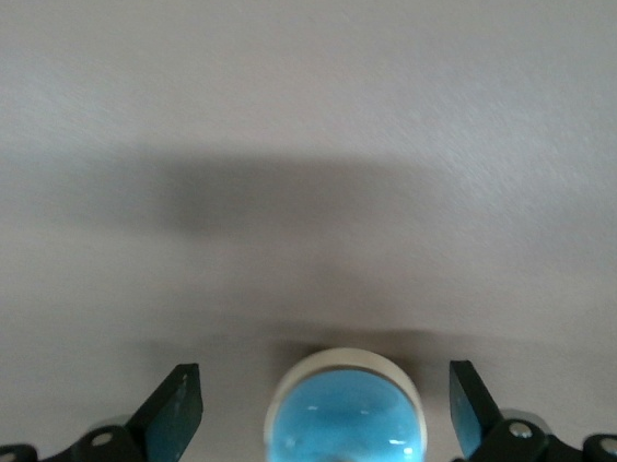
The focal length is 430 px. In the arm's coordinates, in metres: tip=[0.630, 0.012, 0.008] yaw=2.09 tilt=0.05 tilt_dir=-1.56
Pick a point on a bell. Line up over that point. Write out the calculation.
Bell: at (340, 415)
Spot straight below the gripper: (324, 369)
Offset right in the picture ≈ 0.007 m
Offset up in the picture ≈ -0.005 m
Picture right, in the arm's axes = (cos(yaw), sin(yaw)) = (cos(2.09), sin(2.09)) = (-0.496, 0.868)
Picture up, in the arm's axes = (-sin(yaw), cos(yaw)) = (-0.868, -0.496)
Move = offset right × picture right + offset up × picture up = 0.007 × (-0.496, 0.868) + (-0.005) × (-0.868, -0.496) = (0.001, 0.009) m
New position = tip + move = (0.630, 0.012) + (0.001, 0.009) = (0.631, 0.021) m
Length of the move = √(0.001² + 0.009²) = 0.009 m
Lined up already (within 0.02 m)? 0.009 < 0.02, so yes
